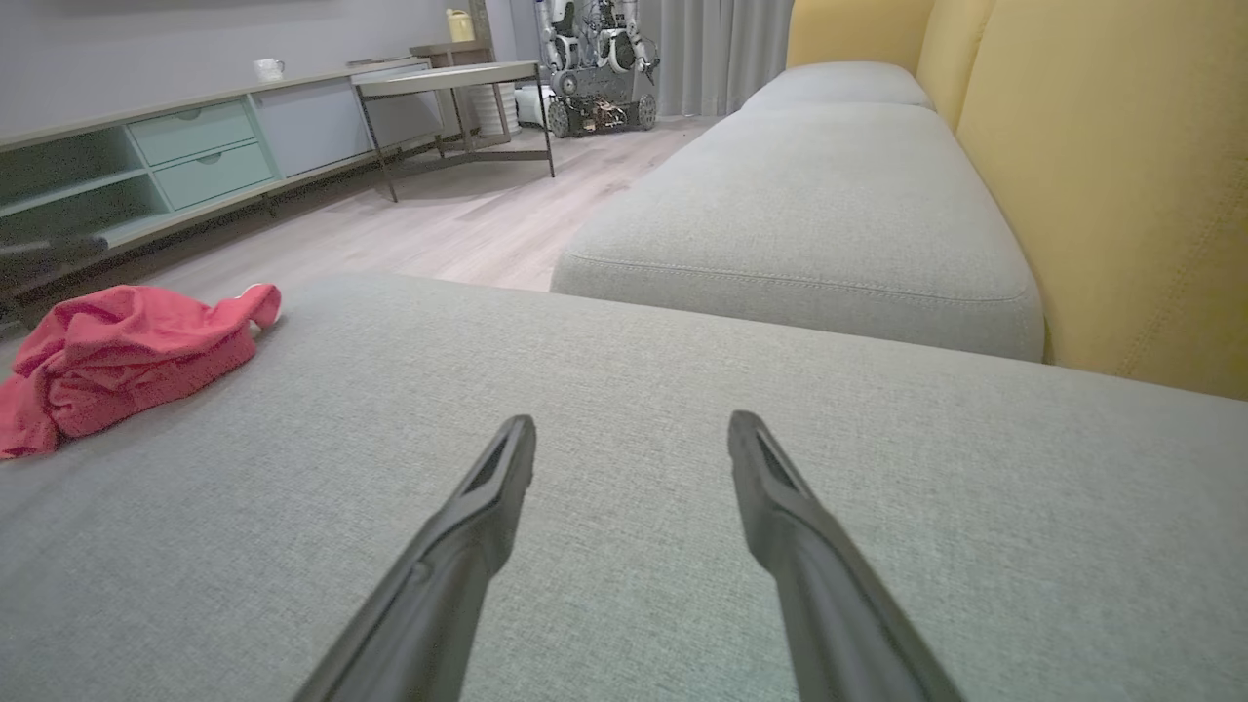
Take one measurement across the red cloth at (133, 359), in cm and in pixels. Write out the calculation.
Actual span ≈ 8.9 cm
Edge pixels: (105, 290), (152, 406)
Span in pixels = √((152 - 105)² + (406 - 290)²) = 125 px
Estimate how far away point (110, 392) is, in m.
0.312
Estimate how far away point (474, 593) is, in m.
0.074
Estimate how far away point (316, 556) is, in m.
0.215
